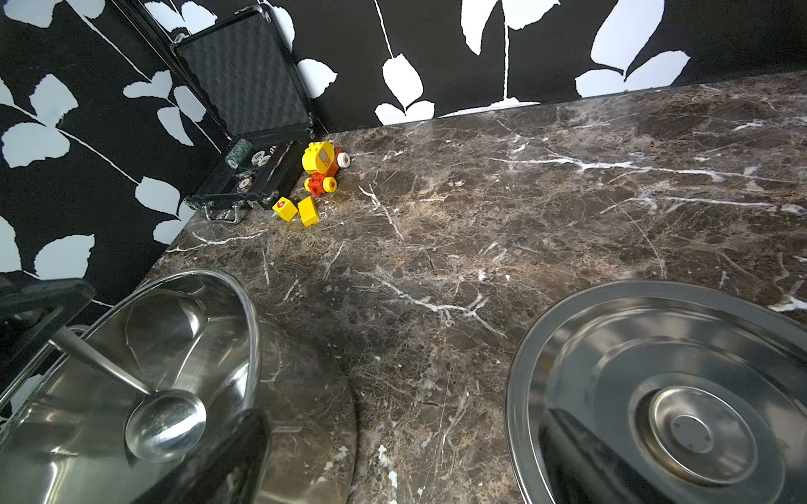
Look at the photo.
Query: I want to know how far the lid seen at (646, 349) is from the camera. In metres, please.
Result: about 0.251 m
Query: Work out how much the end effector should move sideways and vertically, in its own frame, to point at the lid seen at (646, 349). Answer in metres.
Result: 0.218 m right, 0.091 m down
